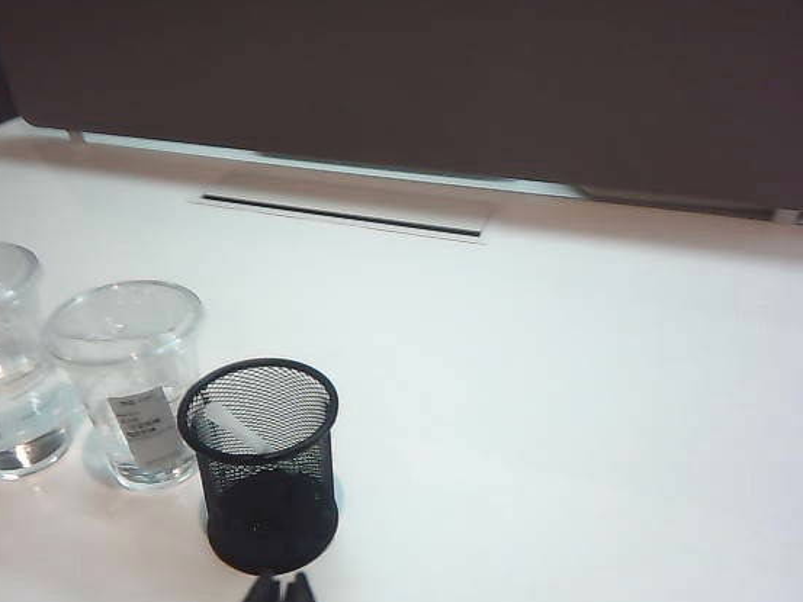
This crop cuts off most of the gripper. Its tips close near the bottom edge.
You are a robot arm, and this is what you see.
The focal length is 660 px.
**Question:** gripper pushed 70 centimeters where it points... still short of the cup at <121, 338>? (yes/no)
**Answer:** No.

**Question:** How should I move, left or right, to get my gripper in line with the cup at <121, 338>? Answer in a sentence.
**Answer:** To grasp the cup at <121, 338>, the jaws have to slide left.

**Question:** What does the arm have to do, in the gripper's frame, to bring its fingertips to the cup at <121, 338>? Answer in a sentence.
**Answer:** It's 12.9 centimeters to the left, 11.9 centimeters down and 26.7 centimeters forward in the gripper's frame.

